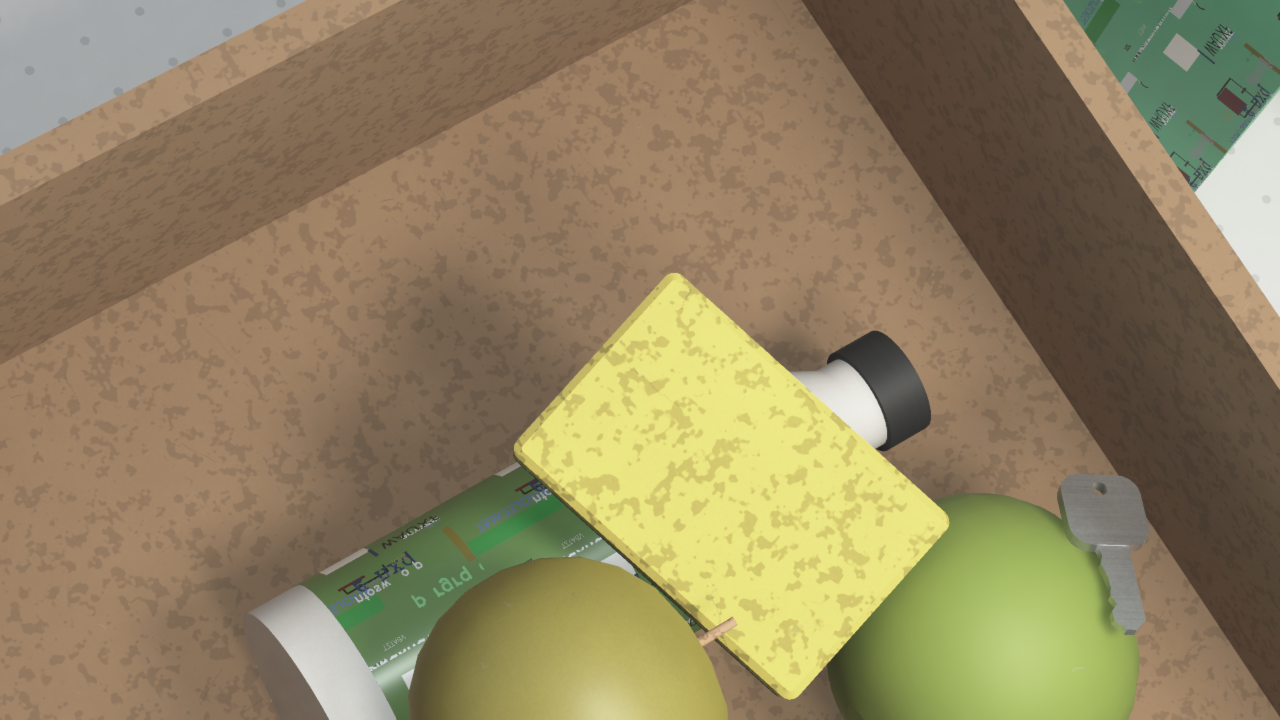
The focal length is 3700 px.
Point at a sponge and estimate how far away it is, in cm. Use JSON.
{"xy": [730, 486], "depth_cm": 91.1}
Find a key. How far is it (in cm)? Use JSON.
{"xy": [1108, 537], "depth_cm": 94.3}
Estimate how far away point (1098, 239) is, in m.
0.966
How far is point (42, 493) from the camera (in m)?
0.982
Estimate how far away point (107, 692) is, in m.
0.967
